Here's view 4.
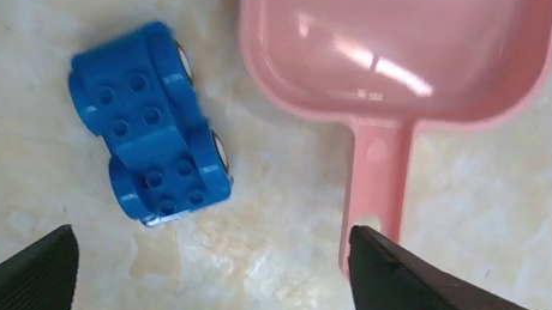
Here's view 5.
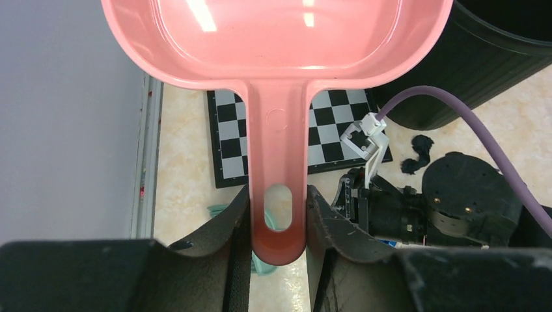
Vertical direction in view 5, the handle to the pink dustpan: up.
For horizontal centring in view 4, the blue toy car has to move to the right.
